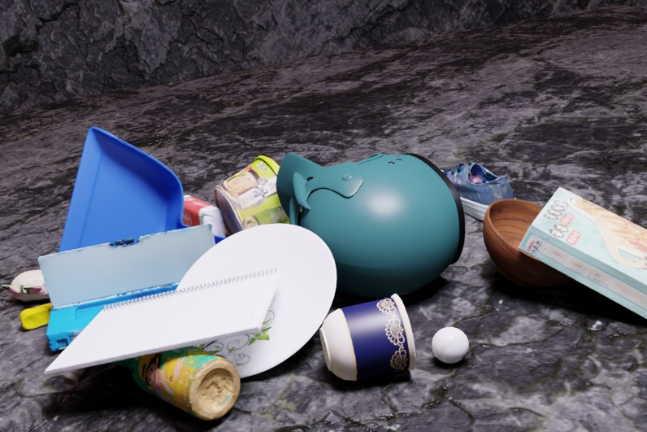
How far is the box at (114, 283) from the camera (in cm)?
100.0
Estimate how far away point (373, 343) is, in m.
0.789
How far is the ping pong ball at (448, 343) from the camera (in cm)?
82.9
